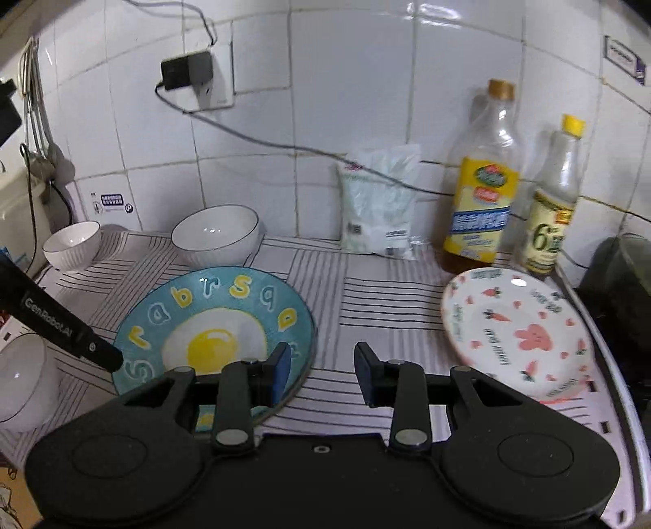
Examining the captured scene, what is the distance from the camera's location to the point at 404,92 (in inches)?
12.28

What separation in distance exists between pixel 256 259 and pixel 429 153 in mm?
277

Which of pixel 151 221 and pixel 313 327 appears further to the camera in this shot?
pixel 151 221

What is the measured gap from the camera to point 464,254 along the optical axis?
36.0 centimetres

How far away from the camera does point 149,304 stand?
11.50 inches

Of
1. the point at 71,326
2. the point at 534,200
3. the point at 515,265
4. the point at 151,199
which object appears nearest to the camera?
the point at 71,326

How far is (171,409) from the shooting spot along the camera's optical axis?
63 mm

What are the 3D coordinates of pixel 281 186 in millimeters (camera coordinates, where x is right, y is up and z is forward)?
(-57, 136, 415)

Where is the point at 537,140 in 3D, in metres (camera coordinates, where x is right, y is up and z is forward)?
(0.304, 0.198, 0.310)

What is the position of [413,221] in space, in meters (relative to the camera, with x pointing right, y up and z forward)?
(0.135, 0.088, 0.421)

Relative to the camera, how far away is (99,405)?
225mm

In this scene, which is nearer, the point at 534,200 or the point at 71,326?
the point at 71,326

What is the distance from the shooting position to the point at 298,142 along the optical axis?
0.373 meters

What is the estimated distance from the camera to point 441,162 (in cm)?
36.3

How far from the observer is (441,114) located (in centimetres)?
32.1

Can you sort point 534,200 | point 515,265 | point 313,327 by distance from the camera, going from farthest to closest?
point 515,265 → point 534,200 → point 313,327

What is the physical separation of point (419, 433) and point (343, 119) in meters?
0.375

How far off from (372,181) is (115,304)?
374mm

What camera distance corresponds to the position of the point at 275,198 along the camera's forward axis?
1.407 feet

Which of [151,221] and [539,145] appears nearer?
[539,145]

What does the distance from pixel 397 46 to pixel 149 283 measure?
0.448m

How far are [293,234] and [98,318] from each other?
314 mm

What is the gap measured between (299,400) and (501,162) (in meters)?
0.331
